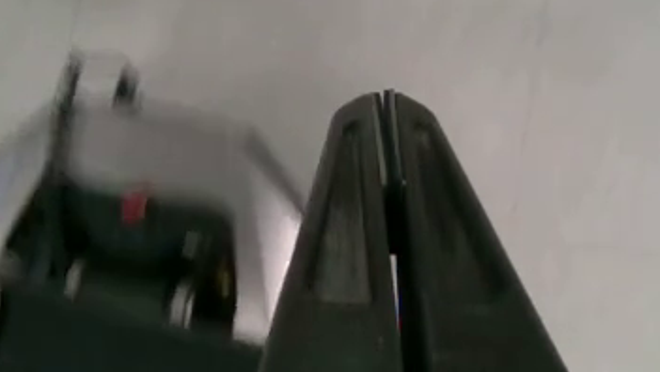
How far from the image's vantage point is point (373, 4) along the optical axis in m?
0.998

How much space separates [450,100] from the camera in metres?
0.985

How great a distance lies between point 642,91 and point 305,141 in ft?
1.824

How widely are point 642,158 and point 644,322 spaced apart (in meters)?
0.258

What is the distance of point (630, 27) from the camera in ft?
3.207

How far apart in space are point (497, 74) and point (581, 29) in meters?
0.158

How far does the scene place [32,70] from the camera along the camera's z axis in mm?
1038

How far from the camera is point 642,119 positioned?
97.9 cm

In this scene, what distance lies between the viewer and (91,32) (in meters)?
1.034

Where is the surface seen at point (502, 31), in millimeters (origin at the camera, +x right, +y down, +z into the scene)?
(284, -255, 988)

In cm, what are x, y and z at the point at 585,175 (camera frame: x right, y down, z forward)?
(41.1, -1.7, 98.0)

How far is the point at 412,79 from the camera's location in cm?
99.0

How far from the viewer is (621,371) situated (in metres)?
0.958

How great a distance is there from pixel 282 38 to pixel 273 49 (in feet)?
0.081

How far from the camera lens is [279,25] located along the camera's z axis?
1016 millimetres

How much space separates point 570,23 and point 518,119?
0.181 meters

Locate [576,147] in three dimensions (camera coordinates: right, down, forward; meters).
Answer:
(0.399, -0.063, 0.984)

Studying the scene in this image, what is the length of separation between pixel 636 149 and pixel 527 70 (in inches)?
8.54
